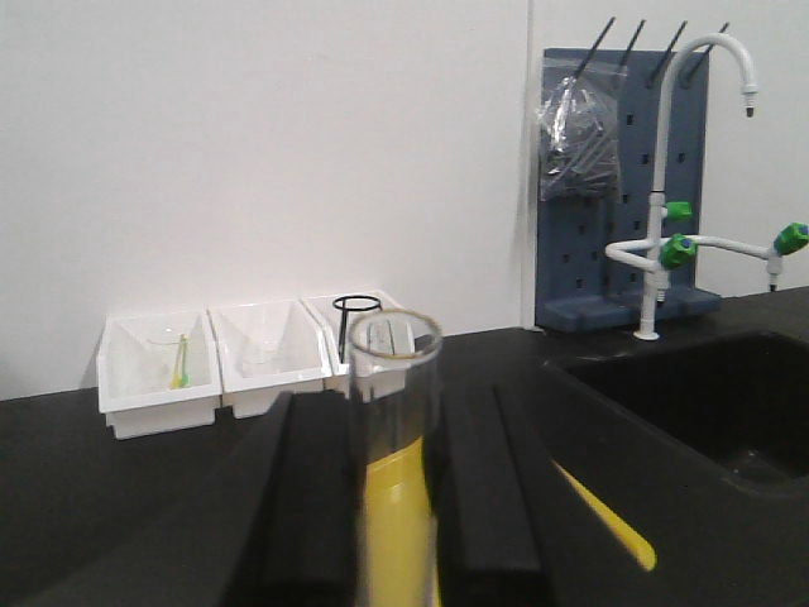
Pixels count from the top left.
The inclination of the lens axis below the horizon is 17°.
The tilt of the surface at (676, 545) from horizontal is 0°.
